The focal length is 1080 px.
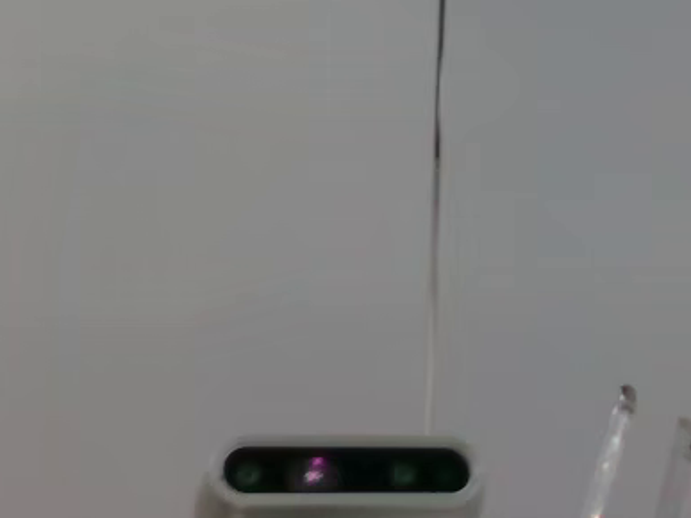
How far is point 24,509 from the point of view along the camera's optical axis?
2.424ft

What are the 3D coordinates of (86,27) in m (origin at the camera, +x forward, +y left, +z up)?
(0.811, 0.188, 0.170)

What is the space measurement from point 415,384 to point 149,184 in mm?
236

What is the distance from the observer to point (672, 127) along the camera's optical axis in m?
0.764

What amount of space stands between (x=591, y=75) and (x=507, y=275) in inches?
6.38

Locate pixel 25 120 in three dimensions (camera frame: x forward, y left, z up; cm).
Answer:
(80.1, 22.8, 10.0)

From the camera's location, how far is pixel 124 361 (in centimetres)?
75.7

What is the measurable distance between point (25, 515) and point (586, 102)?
0.475 metres

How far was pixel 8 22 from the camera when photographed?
817mm

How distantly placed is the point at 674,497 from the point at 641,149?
243mm

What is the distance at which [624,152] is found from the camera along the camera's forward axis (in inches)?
30.01

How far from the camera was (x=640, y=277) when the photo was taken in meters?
0.743

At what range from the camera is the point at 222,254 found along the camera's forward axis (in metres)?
0.767

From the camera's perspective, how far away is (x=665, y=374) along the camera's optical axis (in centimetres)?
72.8

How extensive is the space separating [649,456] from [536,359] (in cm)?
9.8

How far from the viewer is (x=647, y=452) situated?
718mm

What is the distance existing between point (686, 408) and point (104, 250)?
41.6 cm

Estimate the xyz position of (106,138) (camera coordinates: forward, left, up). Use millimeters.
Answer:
(792, 170, 87)
